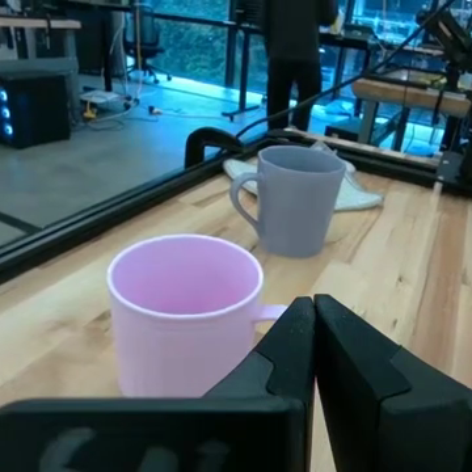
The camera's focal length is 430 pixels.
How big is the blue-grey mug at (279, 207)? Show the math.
True span ~ 12.0 cm
Endpoints: (266, 251), (299, 146)
Apparent span = sqrt((299 - 266)**2 + (251 - 146)**2) = 110 px
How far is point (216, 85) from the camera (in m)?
4.924
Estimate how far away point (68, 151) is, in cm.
300.2
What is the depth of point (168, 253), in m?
0.270
